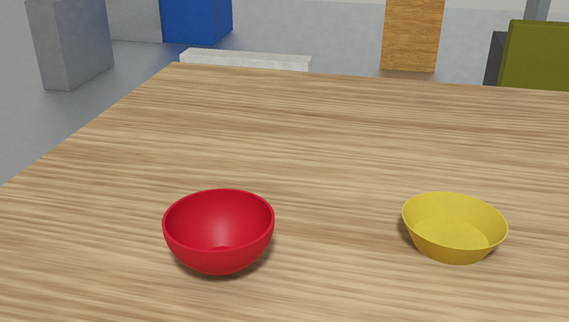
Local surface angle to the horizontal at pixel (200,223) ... 55 degrees
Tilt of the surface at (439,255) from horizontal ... 64 degrees
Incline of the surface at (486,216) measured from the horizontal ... 64 degrees
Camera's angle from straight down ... 62 degrees
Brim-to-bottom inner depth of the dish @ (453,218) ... 23mm
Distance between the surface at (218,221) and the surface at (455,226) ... 230mm
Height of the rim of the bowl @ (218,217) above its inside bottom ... 45mm
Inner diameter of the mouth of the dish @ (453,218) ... 92mm
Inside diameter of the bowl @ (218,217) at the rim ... 90mm
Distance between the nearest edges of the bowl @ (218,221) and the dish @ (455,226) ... 120mm
